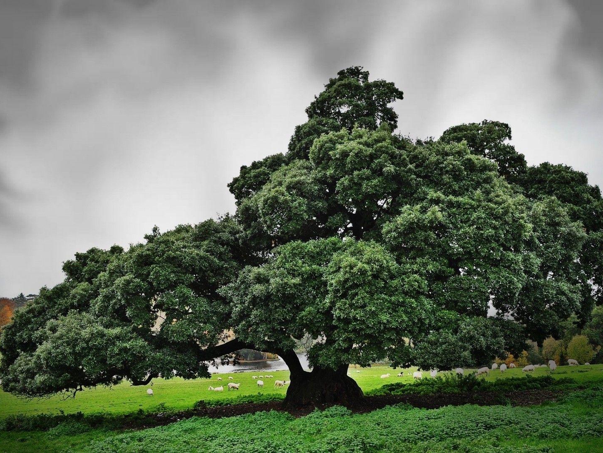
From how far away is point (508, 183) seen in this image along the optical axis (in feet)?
67.1

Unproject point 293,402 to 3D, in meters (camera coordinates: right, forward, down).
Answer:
(-0.37, 20.68, 8.93)

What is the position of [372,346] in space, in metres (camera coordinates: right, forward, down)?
(2.83, 15.89, 4.74)

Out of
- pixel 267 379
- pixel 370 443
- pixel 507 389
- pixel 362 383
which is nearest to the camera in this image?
pixel 370 443

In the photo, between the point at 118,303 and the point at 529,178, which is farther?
the point at 529,178

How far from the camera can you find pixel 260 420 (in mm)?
16451

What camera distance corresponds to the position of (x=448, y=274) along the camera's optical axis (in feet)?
54.7

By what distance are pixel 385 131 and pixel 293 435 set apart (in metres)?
13.8

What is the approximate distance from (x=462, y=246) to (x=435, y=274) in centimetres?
169

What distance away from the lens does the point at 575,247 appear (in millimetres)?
18272

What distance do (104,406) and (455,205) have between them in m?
27.8

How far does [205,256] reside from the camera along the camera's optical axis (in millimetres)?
19471

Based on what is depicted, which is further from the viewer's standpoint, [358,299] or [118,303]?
[118,303]

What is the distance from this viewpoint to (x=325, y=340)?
18.0 m

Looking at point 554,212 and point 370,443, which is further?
point 554,212

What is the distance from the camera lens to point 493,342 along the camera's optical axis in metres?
15.7

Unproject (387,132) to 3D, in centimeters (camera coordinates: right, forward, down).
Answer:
(417, 1919, -453)

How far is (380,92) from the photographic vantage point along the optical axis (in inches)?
894

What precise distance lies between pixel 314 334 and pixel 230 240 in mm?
7137

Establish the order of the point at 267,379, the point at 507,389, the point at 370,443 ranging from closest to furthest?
1. the point at 370,443
2. the point at 507,389
3. the point at 267,379

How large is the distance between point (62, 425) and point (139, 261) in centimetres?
766

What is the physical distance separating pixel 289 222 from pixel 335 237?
7.63 feet

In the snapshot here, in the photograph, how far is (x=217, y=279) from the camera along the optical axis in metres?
20.0
